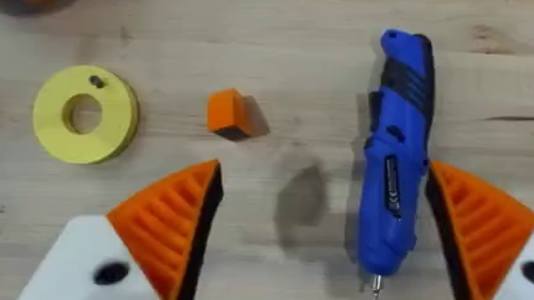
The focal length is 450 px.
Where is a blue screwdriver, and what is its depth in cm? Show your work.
Position in the image: (401, 101)
Endpoints: (387, 275), (407, 34)
Span in the image = √((407 - 387)² + (275 - 34)²) = 242 px
Real span ≈ 20.4 cm
Depth = focal length · real span / span in the image = 450 · 20.4 / 242 = 37.9 cm
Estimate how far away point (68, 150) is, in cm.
40.7
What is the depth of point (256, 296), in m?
0.410
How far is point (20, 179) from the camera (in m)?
0.421
